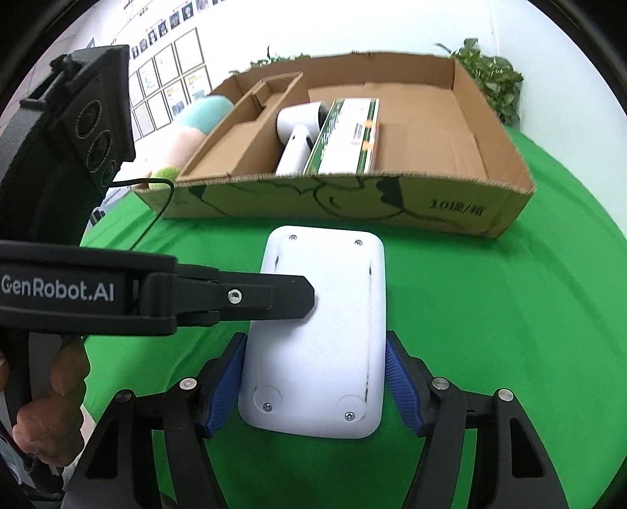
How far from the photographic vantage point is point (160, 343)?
0.162 meters

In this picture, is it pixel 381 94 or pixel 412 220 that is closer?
pixel 412 220

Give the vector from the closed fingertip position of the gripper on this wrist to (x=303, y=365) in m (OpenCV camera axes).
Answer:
(-0.006, 0.008, -0.022)

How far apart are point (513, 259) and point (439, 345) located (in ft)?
0.376

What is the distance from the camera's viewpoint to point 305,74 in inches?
13.92

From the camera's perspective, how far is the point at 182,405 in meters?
0.063

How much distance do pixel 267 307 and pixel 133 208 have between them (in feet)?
1.584

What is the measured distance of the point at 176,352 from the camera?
0.155 metres

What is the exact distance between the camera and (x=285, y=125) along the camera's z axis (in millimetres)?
258

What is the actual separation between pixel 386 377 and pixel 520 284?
0.142 metres

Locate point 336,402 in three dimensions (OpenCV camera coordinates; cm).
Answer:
(1.0, 6.1, 10.0)

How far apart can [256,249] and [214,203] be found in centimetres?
7.8

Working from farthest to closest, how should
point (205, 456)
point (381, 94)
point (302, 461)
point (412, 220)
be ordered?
point (381, 94)
point (412, 220)
point (302, 461)
point (205, 456)

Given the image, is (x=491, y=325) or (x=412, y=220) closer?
(x=491, y=325)

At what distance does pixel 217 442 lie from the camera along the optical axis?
117 millimetres

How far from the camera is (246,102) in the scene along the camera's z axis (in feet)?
0.997

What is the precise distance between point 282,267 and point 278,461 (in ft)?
0.381

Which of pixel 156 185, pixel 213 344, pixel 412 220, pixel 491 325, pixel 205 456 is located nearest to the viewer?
pixel 205 456

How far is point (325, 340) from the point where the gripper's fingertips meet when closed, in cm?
1.9

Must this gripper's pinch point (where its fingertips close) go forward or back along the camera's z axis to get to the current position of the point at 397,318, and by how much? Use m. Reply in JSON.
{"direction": "forward", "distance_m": 0.024}

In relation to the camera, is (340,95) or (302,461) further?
(340,95)

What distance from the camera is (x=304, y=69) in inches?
13.52

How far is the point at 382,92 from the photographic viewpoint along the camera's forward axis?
1.053 ft

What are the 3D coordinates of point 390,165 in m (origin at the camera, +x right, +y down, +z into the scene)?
(0.084, -0.117, 0.240)

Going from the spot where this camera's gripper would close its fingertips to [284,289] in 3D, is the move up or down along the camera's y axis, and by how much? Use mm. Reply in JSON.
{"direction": "up", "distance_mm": 28}

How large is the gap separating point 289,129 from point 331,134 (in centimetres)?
5.5

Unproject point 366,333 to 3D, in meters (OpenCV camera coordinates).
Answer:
(0.025, 0.030, 0.112)
